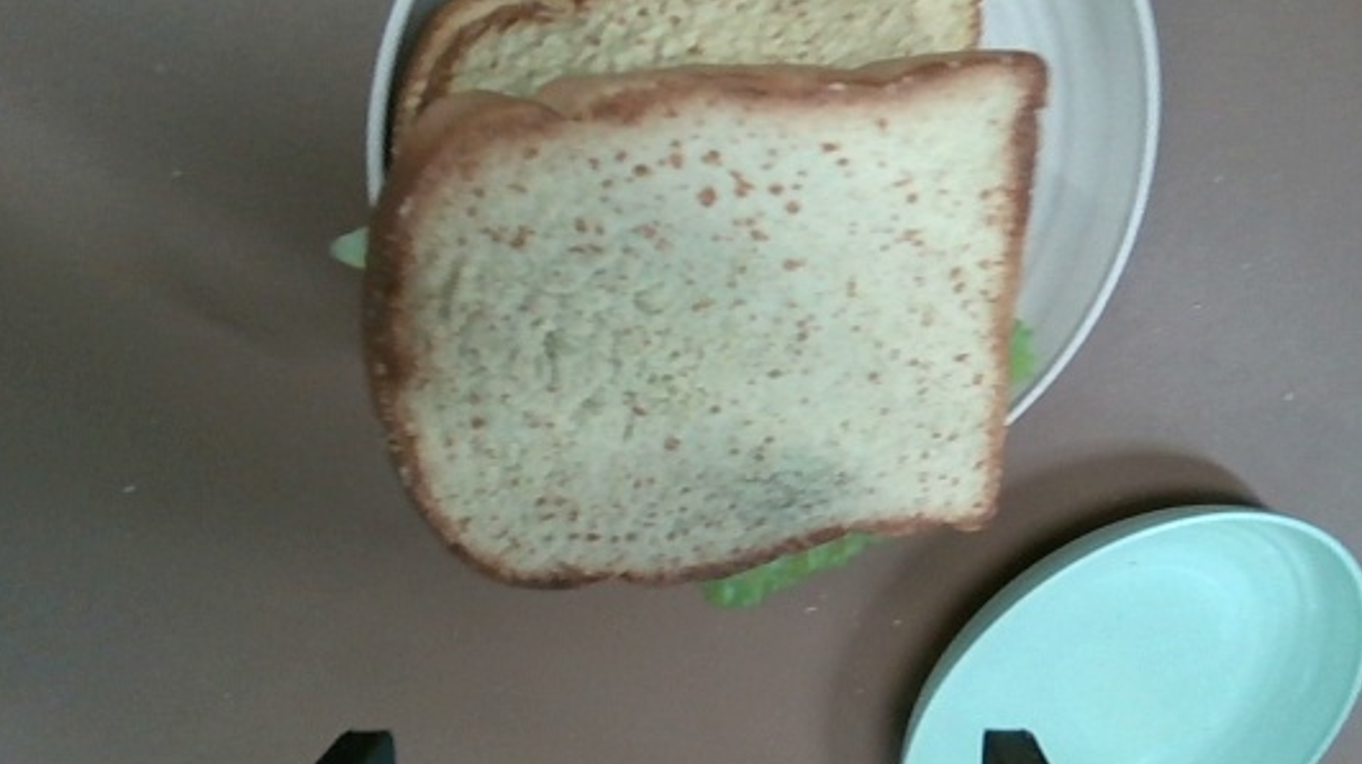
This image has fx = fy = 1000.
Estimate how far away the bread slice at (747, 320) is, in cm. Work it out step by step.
Real span ≈ 13.3 cm
Edge pixels: (368, 342), (1011, 306)
Span in the image = √((1011 − 368)² + (342 − 306)²) = 644 px
Depth = focal length × real span ÷ span in the image = 1000 × 13.3 ÷ 644 = 20.7 cm
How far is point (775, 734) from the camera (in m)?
0.366
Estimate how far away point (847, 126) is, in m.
0.189
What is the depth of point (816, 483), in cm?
22.7
